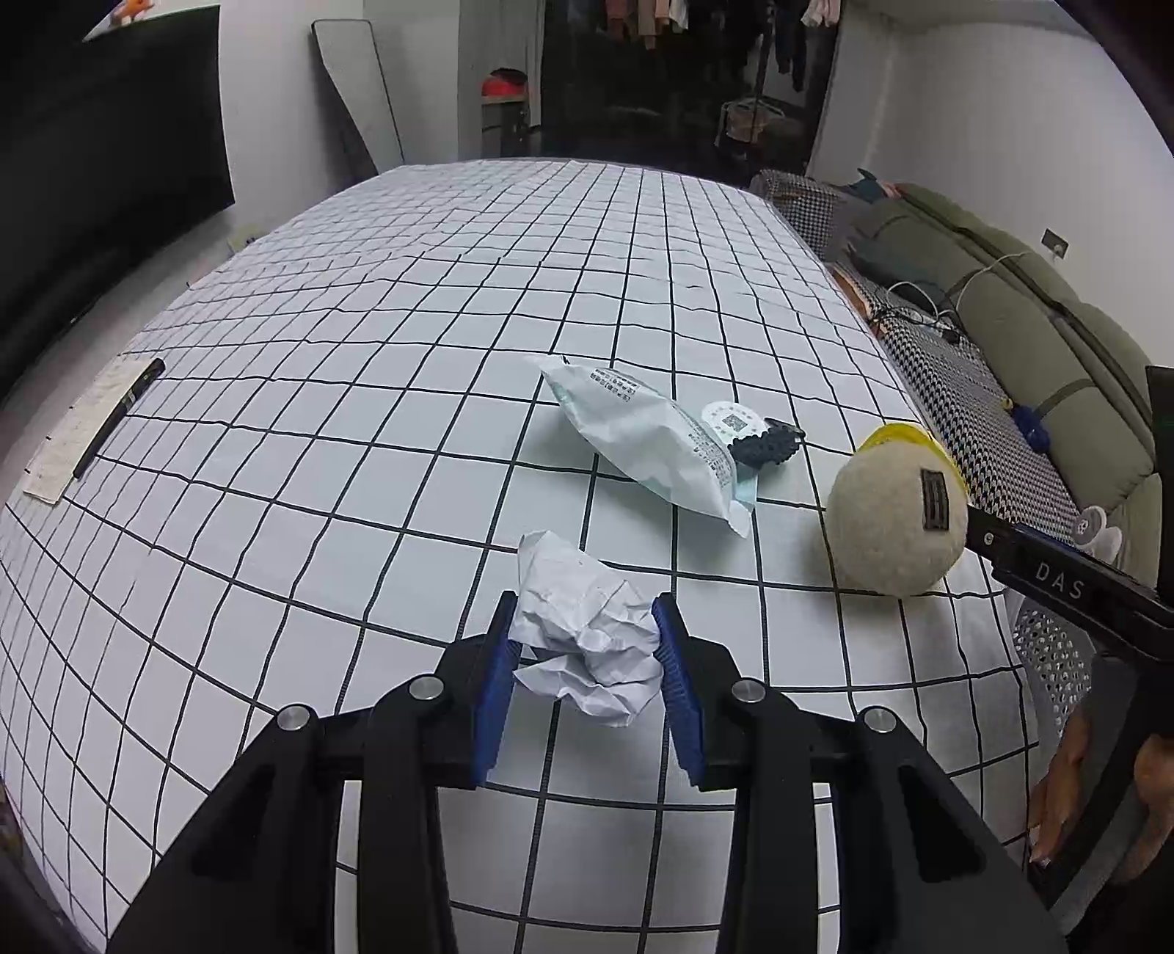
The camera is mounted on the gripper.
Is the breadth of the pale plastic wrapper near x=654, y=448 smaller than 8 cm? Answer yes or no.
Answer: Yes.
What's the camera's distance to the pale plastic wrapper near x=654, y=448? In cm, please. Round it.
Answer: 18 cm.
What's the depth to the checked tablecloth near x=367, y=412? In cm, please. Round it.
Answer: 23 cm.
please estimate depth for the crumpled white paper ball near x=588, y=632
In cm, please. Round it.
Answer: 10 cm.
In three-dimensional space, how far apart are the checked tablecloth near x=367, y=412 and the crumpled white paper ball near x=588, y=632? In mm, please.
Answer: 196 mm.
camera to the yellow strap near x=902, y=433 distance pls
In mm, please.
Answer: 169 mm.
